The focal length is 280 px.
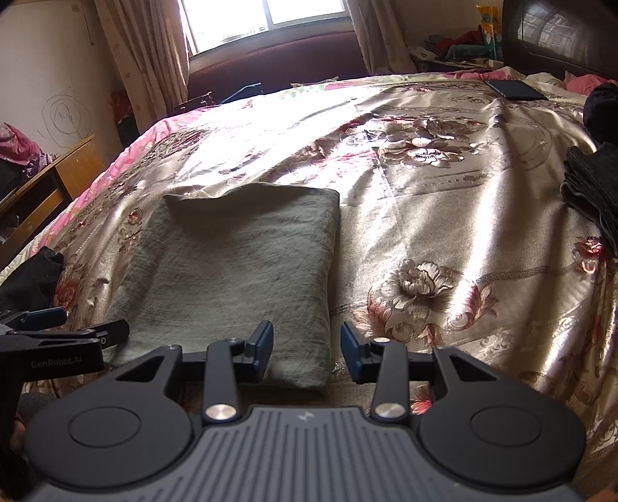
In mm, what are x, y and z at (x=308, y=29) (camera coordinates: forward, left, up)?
(1716, -26, 1791)

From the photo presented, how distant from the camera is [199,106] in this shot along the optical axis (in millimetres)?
1729

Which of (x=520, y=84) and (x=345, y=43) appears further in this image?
(x=345, y=43)

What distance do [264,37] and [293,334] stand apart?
7.987 feet

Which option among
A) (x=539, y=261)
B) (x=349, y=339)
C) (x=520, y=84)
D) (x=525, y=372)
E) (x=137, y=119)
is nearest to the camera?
(x=349, y=339)

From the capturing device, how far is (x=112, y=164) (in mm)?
922

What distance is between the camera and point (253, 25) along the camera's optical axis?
1.83 m

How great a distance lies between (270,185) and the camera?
297 mm

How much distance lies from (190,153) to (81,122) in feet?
6.24

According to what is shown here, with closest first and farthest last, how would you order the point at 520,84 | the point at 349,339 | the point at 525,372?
the point at 349,339 → the point at 525,372 → the point at 520,84

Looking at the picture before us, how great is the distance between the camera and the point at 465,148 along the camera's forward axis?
1.160 ft

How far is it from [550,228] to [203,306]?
0.33 metres

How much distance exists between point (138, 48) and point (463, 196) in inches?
102.22

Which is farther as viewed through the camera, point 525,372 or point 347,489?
point 525,372

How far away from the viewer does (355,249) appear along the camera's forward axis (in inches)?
10.06

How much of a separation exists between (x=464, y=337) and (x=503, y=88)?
955 millimetres

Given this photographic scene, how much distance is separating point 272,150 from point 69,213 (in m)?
0.61

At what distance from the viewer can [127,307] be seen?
21.0 centimetres

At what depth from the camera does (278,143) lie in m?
0.52

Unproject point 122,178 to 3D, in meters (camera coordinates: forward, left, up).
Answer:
(0.646, 0.494, 0.217)

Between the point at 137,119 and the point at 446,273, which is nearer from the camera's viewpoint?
the point at 446,273

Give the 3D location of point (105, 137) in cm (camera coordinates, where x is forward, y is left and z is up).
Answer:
(182.7, 166.7, 102.0)

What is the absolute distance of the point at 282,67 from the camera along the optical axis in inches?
70.84
